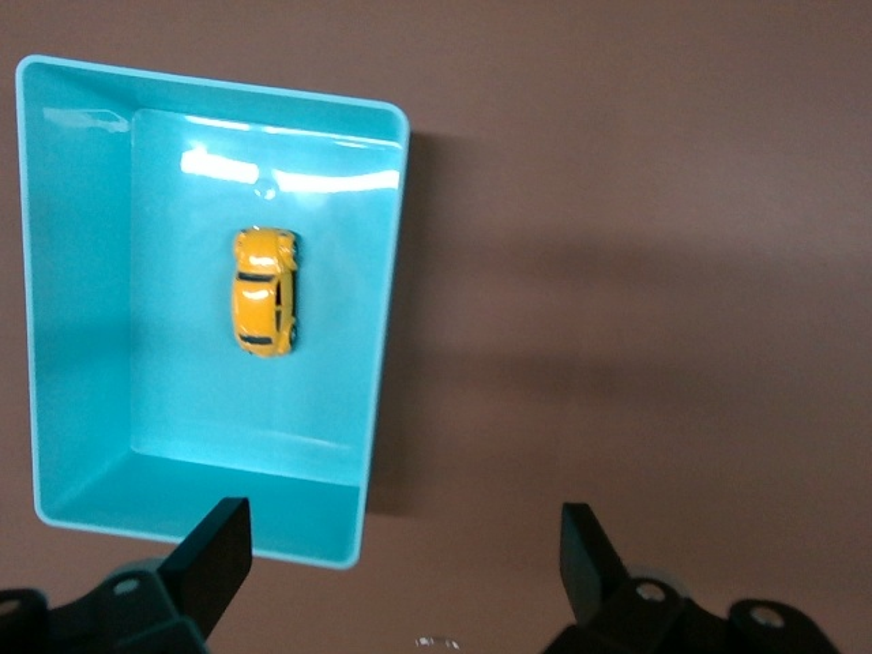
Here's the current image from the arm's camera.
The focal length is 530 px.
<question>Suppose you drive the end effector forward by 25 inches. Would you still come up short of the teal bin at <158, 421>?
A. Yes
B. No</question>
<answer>B</answer>
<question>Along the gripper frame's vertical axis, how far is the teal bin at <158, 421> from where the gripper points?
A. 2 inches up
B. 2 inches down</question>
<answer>B</answer>
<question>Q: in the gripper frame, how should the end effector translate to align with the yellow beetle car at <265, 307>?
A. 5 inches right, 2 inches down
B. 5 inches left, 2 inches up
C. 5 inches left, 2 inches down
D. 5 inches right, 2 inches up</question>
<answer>B</answer>
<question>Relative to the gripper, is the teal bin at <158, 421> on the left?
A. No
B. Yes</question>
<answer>B</answer>
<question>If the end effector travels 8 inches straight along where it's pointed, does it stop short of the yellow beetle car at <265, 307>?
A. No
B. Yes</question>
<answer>B</answer>
